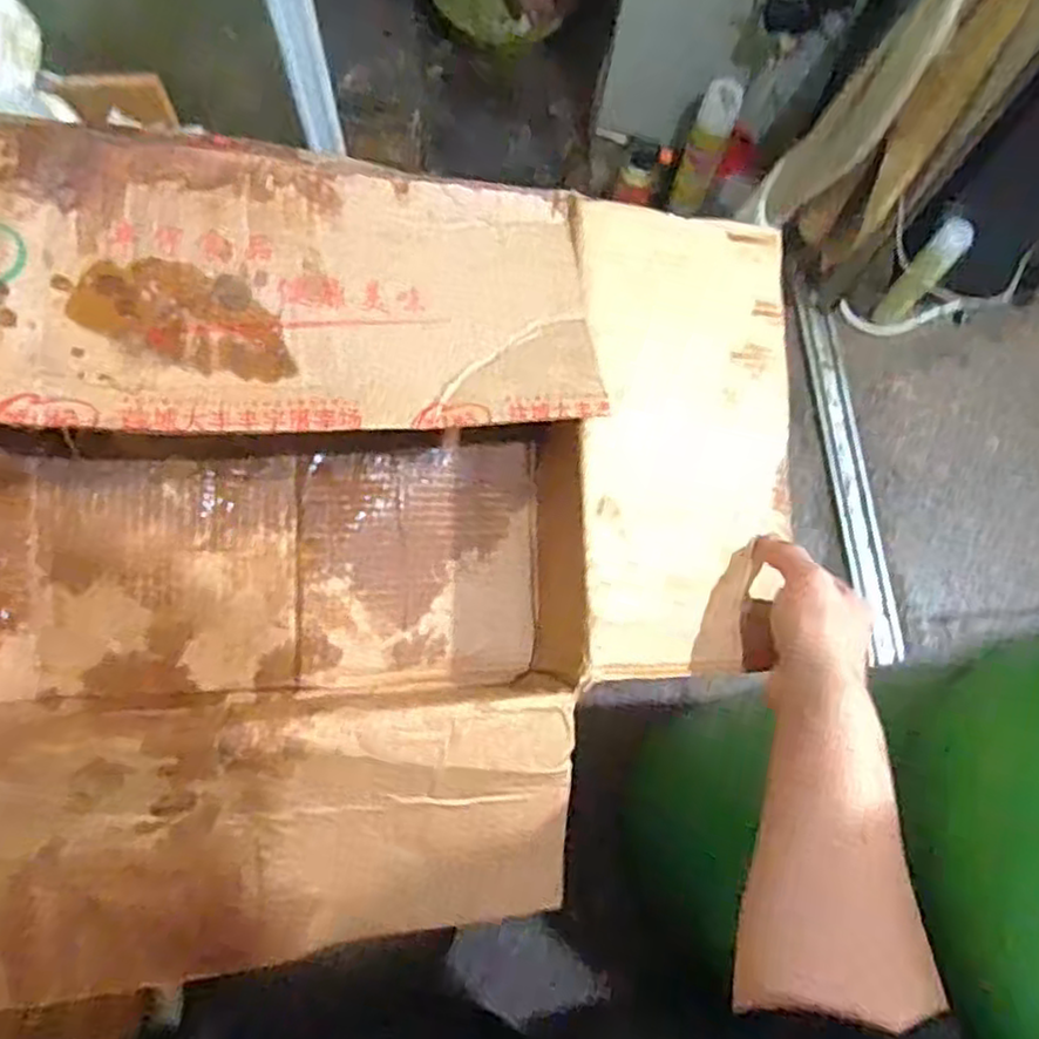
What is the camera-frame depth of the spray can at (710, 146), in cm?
145.8
